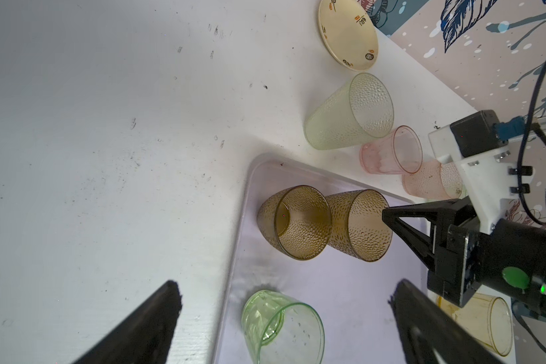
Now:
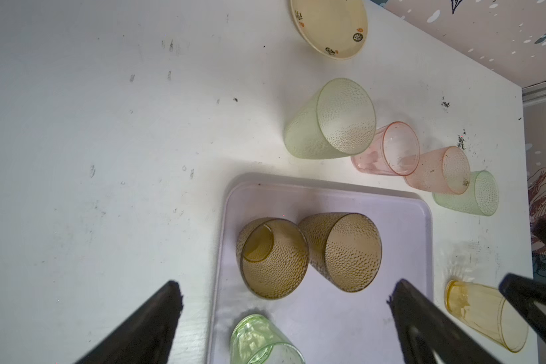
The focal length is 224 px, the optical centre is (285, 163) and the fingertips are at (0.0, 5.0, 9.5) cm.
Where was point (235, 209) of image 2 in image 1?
[257, 184]
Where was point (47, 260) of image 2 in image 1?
[77, 200]
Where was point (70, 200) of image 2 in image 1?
[108, 146]
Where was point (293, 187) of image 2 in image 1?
[311, 172]
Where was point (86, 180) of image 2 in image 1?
[126, 131]
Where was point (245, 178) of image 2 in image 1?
[268, 157]
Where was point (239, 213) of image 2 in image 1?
[261, 188]
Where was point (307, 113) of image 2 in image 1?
[337, 98]
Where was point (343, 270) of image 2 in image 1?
[356, 244]
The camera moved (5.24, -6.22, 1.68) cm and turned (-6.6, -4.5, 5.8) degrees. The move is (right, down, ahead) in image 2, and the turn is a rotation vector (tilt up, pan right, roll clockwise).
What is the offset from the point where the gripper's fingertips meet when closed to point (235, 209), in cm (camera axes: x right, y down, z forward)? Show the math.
Match in image 1: (257, 184)
Lens distortion: small
Without the rotation = (257, 184) rotated by (6.6, 4.5, -5.8) degrees = (276, 160)
Parallax in y = 160 - 209 = -49 px
Pixels from centre = 160 - 163 = -3 px
Depth = (focal length * move down - pixels from centre * move ahead) / parallax = (224 * (-6.22) - (-3) * 1.68) / (-49) = (-1393.28 - (-5.04)) / (-49) = -1388.24 / (-49) = 28.3 cm
Right of the camera ≈ -6.3 cm
Down from the camera ≈ 5.5 cm
From the fingertips = (right, down, depth) - fingertips = (-6.3, 5.5, 28.3) - (0.0, 5.0, 9.5) = (-6.3, 0.5, 18.8) cm
Would the fingertips close on that exact spot? no
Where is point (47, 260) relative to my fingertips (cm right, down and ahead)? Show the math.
Match in image 1: (77, 200)
Lens distortion: small
Without the rotation = (77, 200) rotated by (6.6, 4.5, -5.8) degrees = (114, 191)
Parallax in y = 191 - 260 = -69 px
Pixels from centre = 191 - 163 = 28 px
Depth = (focal length * move down - pixels from centre * move ahead) / parallax = (224 * (-6.22) - 28 * 1.68) / (-69) = (-1393.28 - 47.04) / (-69) = -1440.32 / (-69) = 20.9 cm
Right of the camera ≈ -22.3 cm
Down from the camera ≈ 8.6 cm
From the fingertips = (right, down, depth) - fingertips = (-22.3, 8.6, 20.9) - (0.0, 5.0, 9.5) = (-22.3, 3.6, 11.4) cm
Would the fingertips close on that exact spot? no
